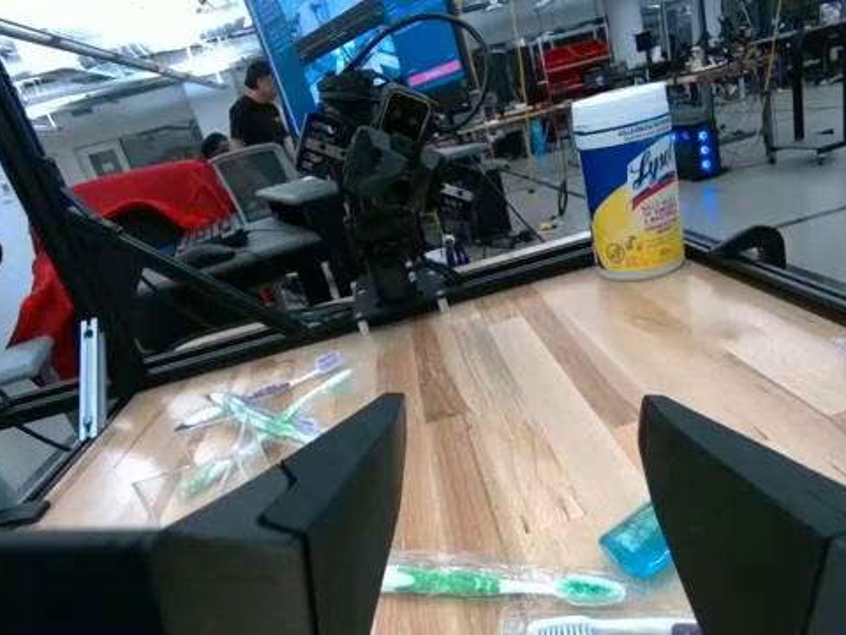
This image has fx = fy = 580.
- the green-and-white toothbrush located at [580, 590] position wrt fingertips: Right by 0.047 m, down by 0.178 m, forward by 0.131 m
